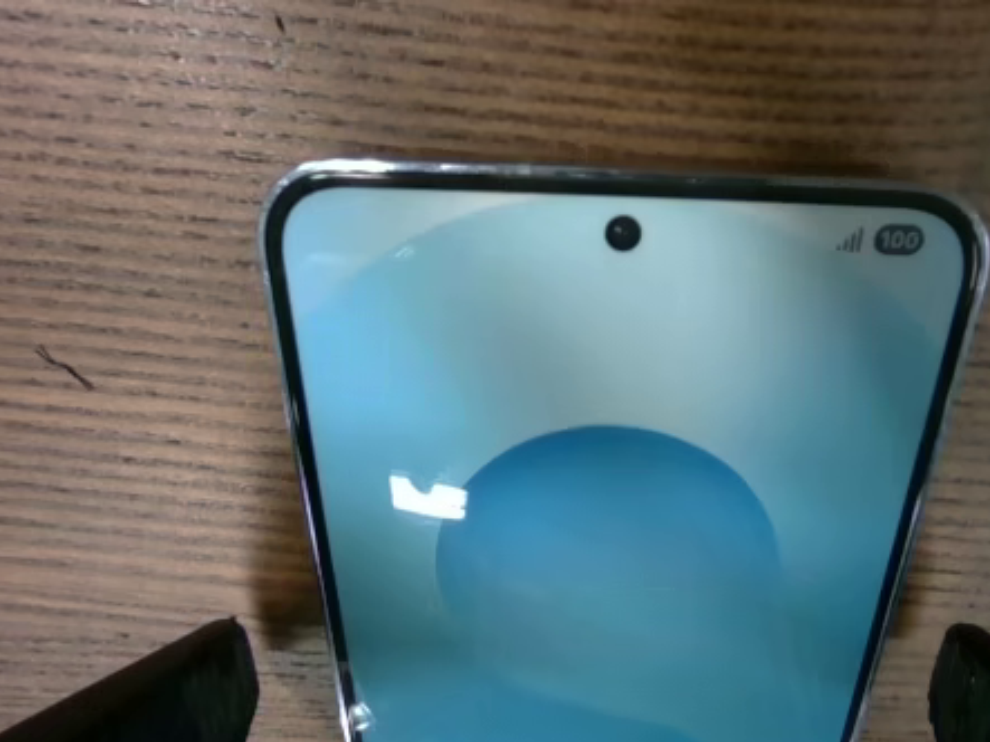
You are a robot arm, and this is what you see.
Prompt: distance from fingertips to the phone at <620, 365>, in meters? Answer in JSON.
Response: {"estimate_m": 0.043}

